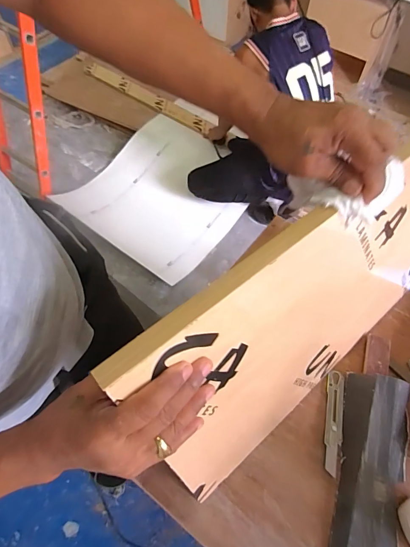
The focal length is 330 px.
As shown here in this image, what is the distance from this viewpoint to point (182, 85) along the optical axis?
1.097ft

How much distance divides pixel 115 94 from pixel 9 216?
2.318m

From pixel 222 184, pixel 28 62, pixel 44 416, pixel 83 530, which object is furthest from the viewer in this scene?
pixel 222 184

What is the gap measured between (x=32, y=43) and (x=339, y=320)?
5.209 feet

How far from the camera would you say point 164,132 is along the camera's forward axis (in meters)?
2.097

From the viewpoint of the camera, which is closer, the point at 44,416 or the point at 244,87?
the point at 44,416

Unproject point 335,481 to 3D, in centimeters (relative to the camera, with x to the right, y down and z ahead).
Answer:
(20.7, 33.0, 48.9)

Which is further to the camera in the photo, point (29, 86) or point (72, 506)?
point (29, 86)

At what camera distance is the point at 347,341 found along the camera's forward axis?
1.798ft

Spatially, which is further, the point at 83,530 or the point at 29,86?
the point at 29,86

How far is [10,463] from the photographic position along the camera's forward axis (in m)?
0.267

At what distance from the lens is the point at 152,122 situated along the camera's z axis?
2099 millimetres

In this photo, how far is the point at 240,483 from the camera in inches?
19.14

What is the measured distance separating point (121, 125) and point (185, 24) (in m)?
2.068

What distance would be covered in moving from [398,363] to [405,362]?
0.051 ft

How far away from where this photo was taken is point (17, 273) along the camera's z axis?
29.8 cm

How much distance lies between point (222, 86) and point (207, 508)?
543mm

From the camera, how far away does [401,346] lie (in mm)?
614

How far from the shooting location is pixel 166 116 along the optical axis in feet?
7.066

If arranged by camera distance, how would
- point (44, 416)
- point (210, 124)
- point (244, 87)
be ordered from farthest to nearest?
point (210, 124), point (244, 87), point (44, 416)

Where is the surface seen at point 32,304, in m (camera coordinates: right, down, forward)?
(-0.163, 0.031, 0.322)

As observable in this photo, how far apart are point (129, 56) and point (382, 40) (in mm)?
2628

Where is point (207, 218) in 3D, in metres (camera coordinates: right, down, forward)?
(0.020, -0.284, 1.807)
